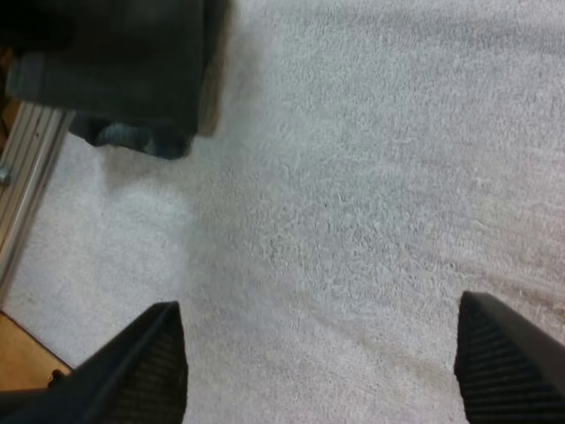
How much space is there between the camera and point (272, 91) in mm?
447

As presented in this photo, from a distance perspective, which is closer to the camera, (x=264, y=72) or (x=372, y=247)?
(x=372, y=247)

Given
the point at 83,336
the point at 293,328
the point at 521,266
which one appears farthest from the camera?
the point at 83,336

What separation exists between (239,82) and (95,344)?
0.276 m

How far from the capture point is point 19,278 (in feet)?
1.944

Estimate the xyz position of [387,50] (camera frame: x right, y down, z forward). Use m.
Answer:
(0.072, -0.124, 0.395)

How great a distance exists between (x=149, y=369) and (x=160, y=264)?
398mm

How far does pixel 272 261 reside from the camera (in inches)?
16.37

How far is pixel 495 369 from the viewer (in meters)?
0.098

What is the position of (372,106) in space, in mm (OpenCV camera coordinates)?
(61, -83, 393)

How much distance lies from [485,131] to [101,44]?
0.885ft

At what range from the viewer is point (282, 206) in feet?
1.377

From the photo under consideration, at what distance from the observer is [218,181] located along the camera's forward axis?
46.1cm

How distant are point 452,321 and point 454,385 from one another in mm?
38

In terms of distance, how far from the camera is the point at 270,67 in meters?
0.453

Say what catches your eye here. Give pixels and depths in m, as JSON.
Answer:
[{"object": "metal rail", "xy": [31, 176], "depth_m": 0.606}]

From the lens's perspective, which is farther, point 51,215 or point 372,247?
point 51,215

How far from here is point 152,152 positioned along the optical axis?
48.4 centimetres
